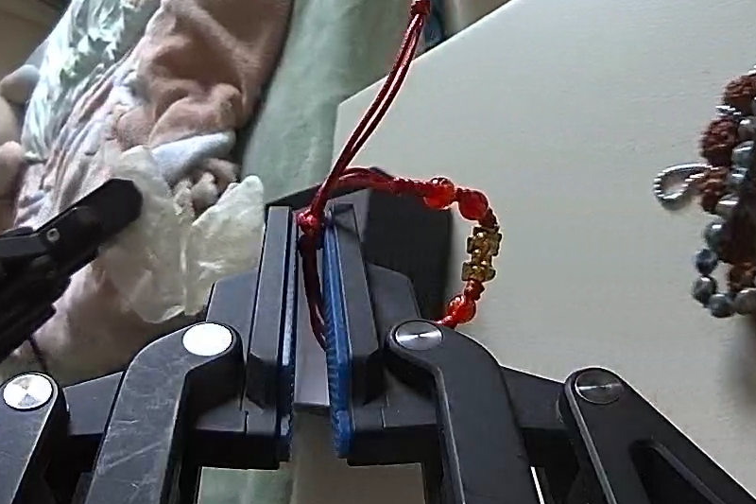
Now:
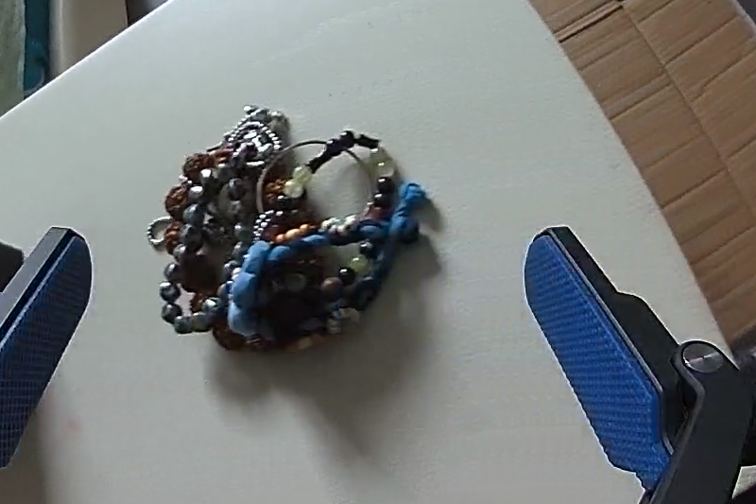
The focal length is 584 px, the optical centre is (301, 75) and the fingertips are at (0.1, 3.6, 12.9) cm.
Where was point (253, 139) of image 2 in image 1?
out of view
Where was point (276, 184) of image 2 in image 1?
out of view
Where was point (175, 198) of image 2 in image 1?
[717, 134]
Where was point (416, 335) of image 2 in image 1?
out of view
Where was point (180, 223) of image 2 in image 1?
[726, 168]
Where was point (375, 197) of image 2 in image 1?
out of view
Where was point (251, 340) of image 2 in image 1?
out of view
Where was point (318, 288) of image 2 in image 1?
out of view
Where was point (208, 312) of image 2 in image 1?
out of view
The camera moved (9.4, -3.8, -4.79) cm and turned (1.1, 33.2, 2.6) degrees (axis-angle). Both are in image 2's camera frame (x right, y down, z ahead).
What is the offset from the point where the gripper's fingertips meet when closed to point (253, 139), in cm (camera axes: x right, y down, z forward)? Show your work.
Match in image 1: out of view, so can't triangulate
Depth by eye: about 26.9 cm
Right of the camera = (x - centre x) * depth / focal length = (253 - 301) * 26.9 / 584 = -2.2 cm
Down from the camera = (y - centre y) * depth / focal length = (139 - 75) * 26.9 / 584 = 2.9 cm
Offset = (right, down, depth) - fingertips = (-2.2, 2.9, 26.9) - (0.1, 3.6, 12.9) = (-2.3, -0.7, 14.0) cm
Between the fingers? no
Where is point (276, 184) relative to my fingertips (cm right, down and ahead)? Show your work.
Match in image 1: out of view, so can't triangulate
Depth by eye: about 25.2 cm
Right of the camera = (x - centre x) * depth / focal length = (276 - 301) * 25.2 / 584 = -1.1 cm
Down from the camera = (y - centre y) * depth / focal length = (184 - 75) * 25.2 / 584 = 4.7 cm
Offset = (right, down, depth) - fingertips = (-1.1, 4.7, 25.2) - (0.1, 3.6, 12.9) = (-1.2, 1.1, 12.3) cm
Between the fingers? no
